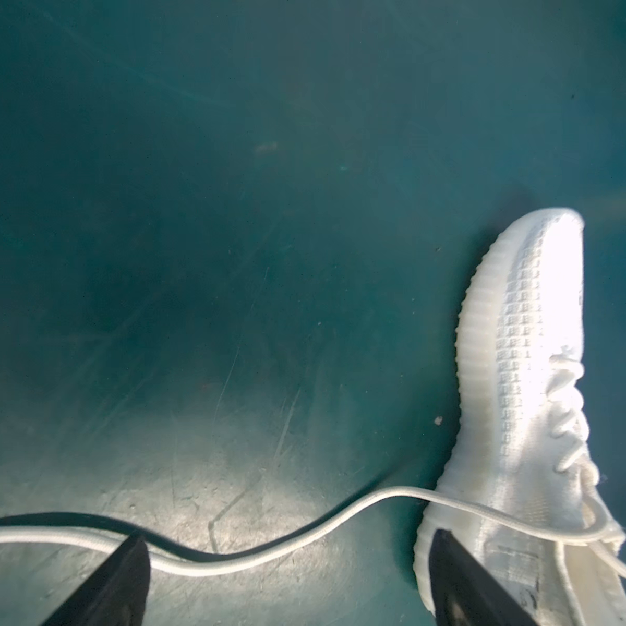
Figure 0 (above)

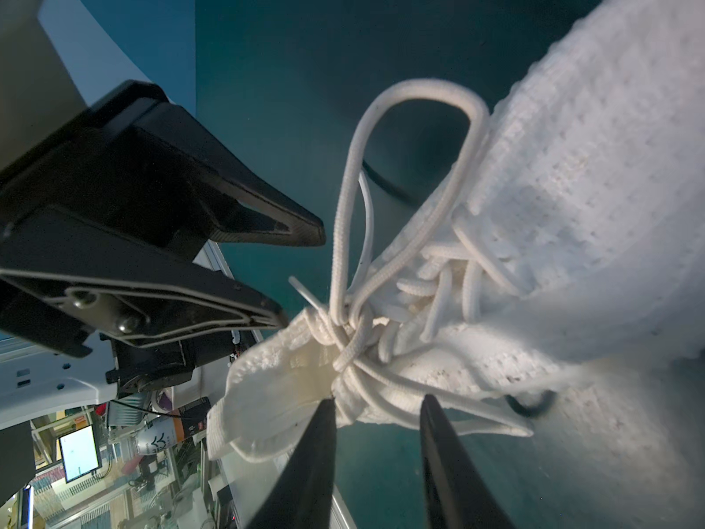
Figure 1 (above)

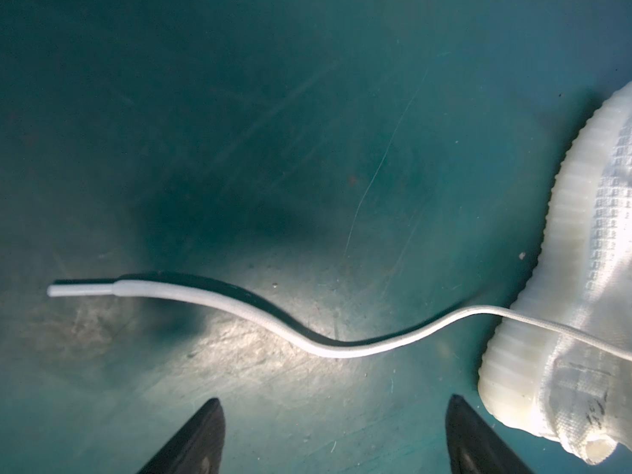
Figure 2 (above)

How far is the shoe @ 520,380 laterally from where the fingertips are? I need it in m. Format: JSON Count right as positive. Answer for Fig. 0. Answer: {"right_m": 0.124}
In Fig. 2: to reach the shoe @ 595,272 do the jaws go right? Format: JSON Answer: {"estimate": true}
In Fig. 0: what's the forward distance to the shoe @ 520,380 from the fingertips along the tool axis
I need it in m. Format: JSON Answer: {"estimate_m": 0.093}
